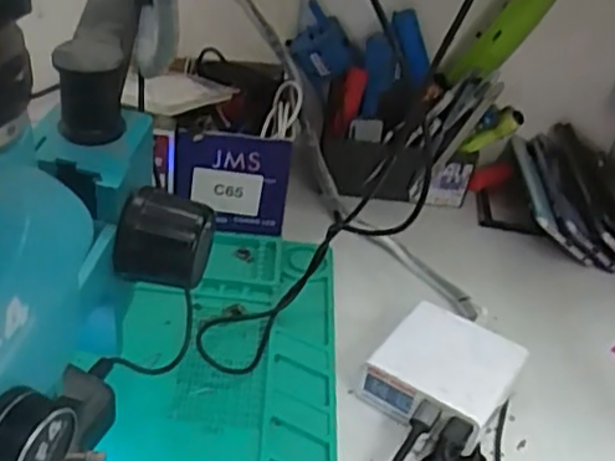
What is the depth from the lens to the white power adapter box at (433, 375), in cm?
51.3
